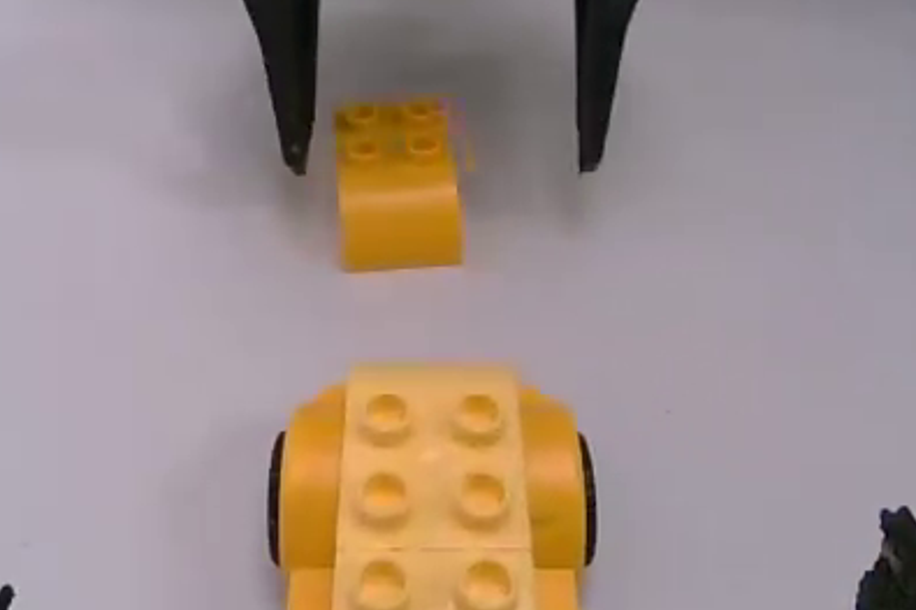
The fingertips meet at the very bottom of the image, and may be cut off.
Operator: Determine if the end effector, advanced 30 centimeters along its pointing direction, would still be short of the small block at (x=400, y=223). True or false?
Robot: false
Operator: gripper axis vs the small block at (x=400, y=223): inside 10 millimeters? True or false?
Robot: false
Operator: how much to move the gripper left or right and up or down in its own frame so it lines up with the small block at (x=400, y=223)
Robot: 0.4 centimeters left, 2.5 centimeters down
